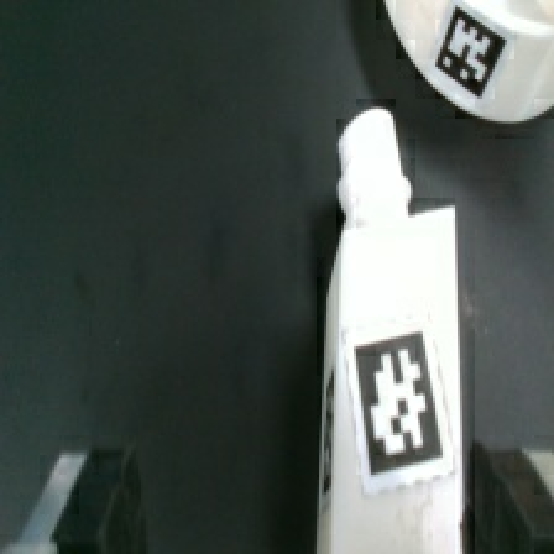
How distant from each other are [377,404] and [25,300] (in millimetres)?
130

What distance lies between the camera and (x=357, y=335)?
0.366 ft

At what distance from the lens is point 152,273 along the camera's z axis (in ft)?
0.50

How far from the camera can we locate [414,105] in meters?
0.17

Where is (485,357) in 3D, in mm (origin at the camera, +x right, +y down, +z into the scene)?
(77, 18, 147)

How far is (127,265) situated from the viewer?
152mm

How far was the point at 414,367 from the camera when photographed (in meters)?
0.11

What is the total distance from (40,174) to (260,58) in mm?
95

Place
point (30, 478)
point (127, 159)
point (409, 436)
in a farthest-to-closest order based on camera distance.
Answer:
point (127, 159), point (30, 478), point (409, 436)

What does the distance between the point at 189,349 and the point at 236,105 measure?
63 millimetres

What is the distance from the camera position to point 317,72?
0.17 meters

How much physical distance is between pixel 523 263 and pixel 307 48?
4.02 inches

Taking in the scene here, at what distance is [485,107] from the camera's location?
0.16 meters

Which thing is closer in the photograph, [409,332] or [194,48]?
[409,332]

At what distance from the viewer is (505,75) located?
5.99 inches

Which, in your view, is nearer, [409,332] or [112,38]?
[409,332]

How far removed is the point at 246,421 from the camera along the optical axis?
14.0 centimetres

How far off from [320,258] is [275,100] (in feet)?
0.15

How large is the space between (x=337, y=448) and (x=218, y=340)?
57mm

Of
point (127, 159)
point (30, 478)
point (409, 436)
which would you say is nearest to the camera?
point (409, 436)

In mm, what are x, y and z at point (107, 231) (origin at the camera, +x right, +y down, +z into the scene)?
(-68, -9, 155)

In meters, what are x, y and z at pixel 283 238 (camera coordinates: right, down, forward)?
(0.001, -0.008, 0.155)

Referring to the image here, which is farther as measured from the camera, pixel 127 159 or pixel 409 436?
pixel 127 159
